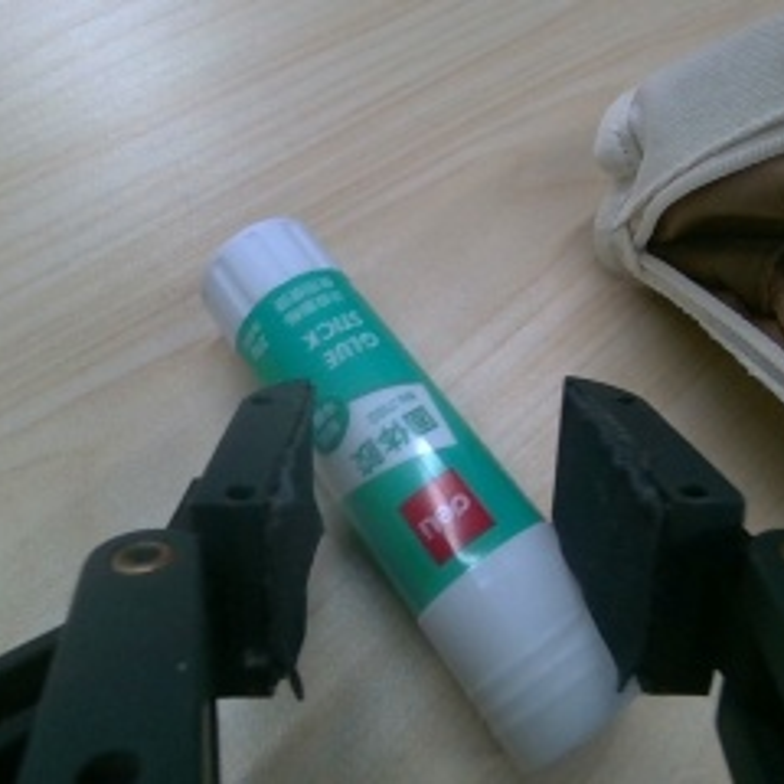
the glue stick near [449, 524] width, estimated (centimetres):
2
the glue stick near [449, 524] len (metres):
0.10
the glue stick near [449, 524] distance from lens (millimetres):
102
